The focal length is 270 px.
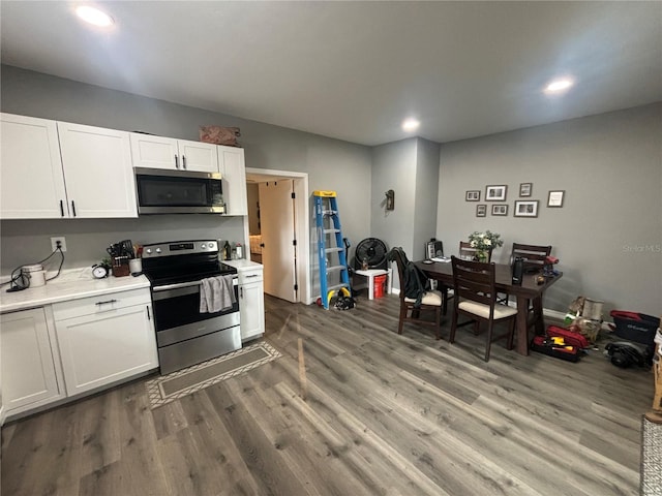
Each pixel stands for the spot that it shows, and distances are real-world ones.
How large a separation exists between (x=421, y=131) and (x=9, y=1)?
13.3ft

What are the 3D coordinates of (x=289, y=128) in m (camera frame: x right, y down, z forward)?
(-0.59, -1.70, 3.82)

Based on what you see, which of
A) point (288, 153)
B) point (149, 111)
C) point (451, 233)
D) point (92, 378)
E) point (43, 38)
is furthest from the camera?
point (451, 233)

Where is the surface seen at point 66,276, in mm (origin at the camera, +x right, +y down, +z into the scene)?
(-2377, 256, 2424)

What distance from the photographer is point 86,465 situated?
1643mm

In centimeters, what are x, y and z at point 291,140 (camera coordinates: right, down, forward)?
(-57, -155, 387)

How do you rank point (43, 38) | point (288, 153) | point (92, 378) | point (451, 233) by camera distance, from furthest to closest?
point (451, 233)
point (288, 153)
point (92, 378)
point (43, 38)

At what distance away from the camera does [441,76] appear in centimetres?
235

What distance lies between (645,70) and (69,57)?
4.58 meters

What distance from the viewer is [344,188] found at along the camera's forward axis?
15.4 ft

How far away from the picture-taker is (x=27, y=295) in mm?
1997

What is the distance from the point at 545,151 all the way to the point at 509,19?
2819 millimetres

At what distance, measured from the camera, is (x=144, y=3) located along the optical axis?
149 centimetres

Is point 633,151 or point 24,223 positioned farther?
point 633,151

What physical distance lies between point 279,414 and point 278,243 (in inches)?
114

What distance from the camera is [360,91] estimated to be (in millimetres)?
2631

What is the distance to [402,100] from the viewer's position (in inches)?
113

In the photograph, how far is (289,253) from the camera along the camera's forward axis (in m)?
4.39

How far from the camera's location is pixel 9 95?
2.14 m

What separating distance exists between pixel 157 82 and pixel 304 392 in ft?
9.87

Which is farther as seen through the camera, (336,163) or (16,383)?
(336,163)

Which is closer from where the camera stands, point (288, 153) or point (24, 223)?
point (24, 223)

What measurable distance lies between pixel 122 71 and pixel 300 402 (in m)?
3.07
